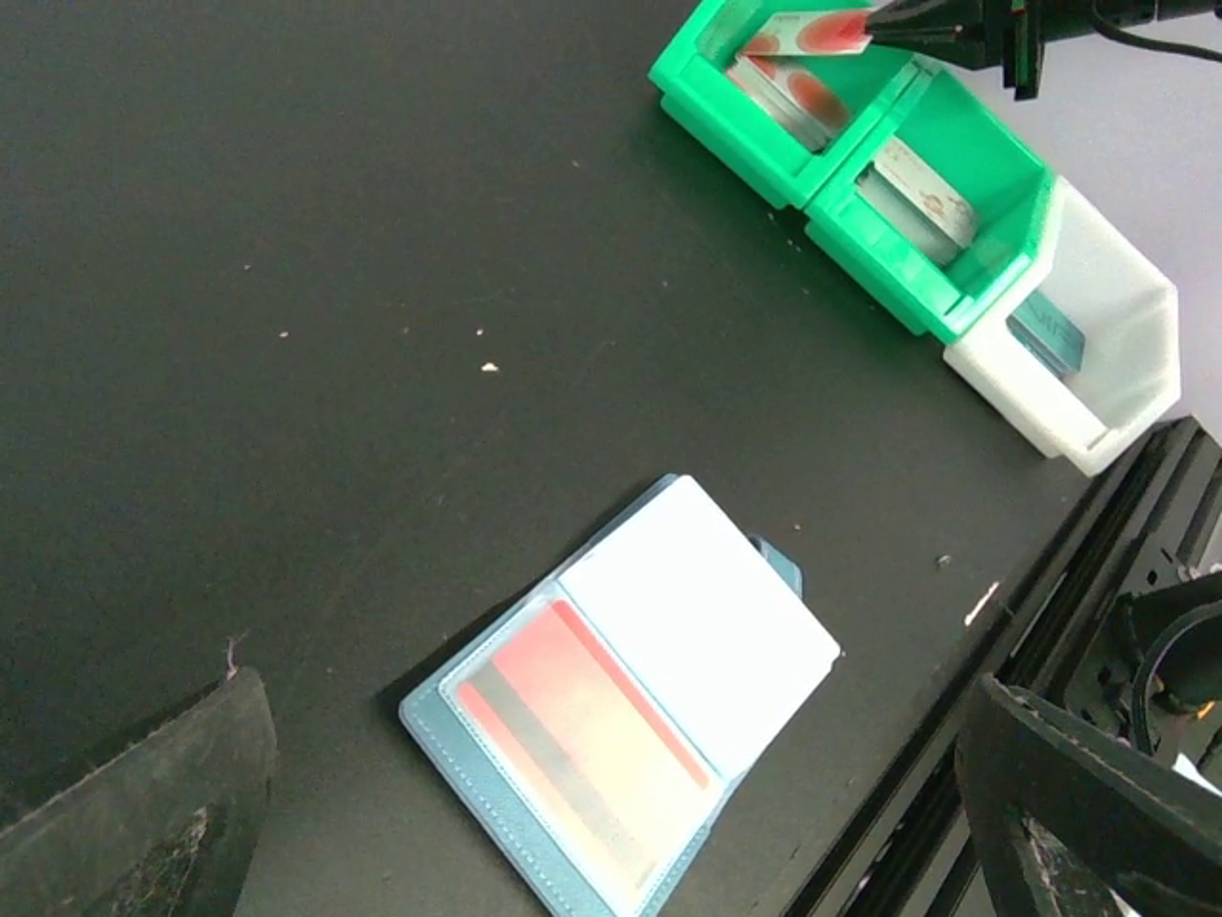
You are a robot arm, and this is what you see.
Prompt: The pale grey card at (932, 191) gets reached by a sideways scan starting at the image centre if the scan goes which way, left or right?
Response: Right.

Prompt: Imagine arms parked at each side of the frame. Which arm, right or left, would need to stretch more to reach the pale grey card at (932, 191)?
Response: Left.

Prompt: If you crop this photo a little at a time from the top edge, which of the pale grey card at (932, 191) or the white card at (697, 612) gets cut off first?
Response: The pale grey card.

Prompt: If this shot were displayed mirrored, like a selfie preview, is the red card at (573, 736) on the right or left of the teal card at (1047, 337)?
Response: Right.

